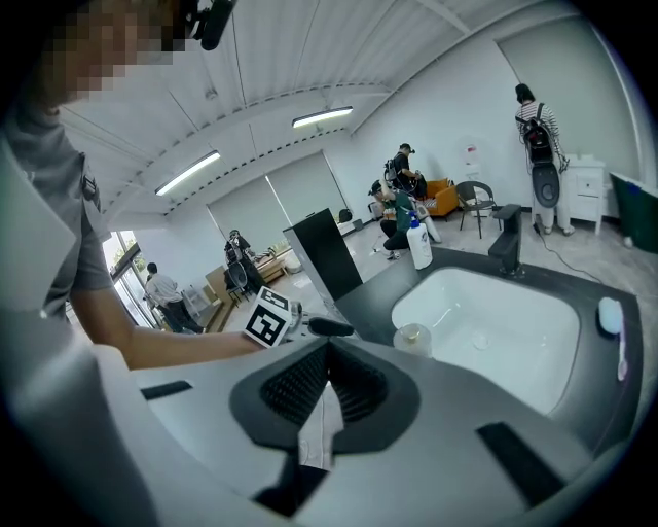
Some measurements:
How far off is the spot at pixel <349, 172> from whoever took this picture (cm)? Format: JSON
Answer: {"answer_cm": 405.7}
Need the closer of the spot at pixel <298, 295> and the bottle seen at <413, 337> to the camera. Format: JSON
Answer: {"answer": "bottle seen at <413, 337>"}
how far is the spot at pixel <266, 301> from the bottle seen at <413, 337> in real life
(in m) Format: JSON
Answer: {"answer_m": 0.240}
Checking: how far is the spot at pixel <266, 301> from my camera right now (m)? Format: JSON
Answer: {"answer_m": 0.232}
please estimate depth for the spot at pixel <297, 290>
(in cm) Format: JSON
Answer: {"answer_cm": 262.0}
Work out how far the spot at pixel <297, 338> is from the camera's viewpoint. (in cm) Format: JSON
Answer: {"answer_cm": 22.6}
